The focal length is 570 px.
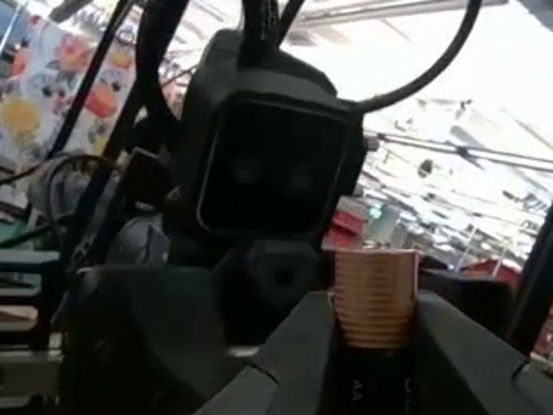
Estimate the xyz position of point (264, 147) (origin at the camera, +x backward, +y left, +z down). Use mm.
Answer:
(-172, 3, -18)

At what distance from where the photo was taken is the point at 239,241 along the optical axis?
176mm

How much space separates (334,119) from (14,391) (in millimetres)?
115

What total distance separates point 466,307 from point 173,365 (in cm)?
9.7

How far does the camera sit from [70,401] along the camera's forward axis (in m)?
0.131

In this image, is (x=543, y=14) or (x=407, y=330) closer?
(x=407, y=330)

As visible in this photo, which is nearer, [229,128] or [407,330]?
[407,330]

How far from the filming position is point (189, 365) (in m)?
0.123

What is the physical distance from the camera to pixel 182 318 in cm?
13.1

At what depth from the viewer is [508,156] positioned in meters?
4.436

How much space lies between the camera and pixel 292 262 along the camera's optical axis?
17.3 cm

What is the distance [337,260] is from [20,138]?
365.6cm

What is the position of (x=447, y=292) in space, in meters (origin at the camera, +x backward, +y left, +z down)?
(-0.164, -0.051, 0.025)

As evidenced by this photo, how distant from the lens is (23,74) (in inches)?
136.78

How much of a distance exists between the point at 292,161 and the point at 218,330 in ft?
0.214

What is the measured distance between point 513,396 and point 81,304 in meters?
0.098

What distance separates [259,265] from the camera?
0.550ft

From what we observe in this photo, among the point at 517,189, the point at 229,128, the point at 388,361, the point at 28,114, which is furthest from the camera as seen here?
the point at 517,189

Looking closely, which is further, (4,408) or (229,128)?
(229,128)

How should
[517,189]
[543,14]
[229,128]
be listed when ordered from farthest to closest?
[517,189]
[543,14]
[229,128]

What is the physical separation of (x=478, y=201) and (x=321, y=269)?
475.3 cm

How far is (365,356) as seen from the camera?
90mm

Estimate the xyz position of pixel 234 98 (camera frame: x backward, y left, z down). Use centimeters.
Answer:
(-16.4, 1.2, -3.1)
